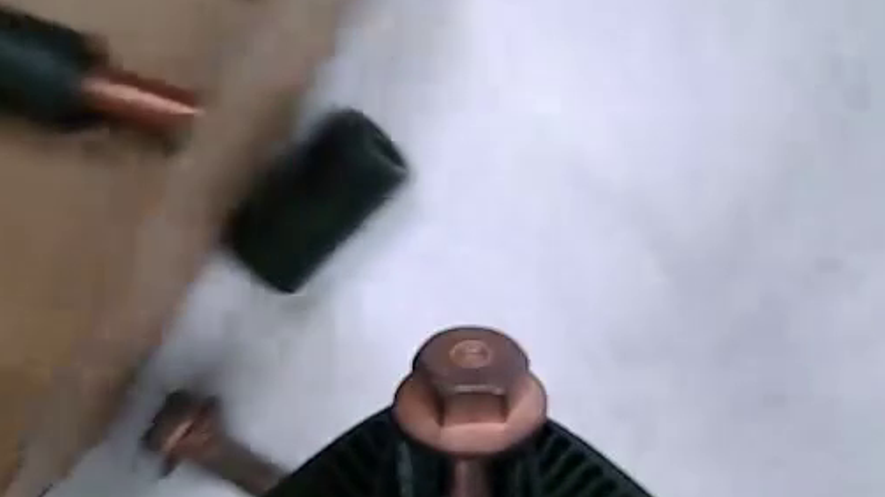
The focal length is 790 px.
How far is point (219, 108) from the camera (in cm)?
11.7
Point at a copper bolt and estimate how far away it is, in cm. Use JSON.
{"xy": [468, 487], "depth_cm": 11.6}
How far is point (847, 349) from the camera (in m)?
0.17
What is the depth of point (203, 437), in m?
0.17
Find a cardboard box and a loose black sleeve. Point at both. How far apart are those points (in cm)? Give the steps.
Cardboard box: at (46, 238), depth: about 17.4 cm
Loose black sleeve: at (318, 198), depth: about 15.4 cm
Gap in the image plane: about 6.4 cm
Depth gap = 17.4 - 15.4 = 2.0 cm
Straight-line distance = sqrt(gap in the image plane^2 + depth gap^2) = sqrt(6.4^2 + 2.0^2) = 6.7 cm
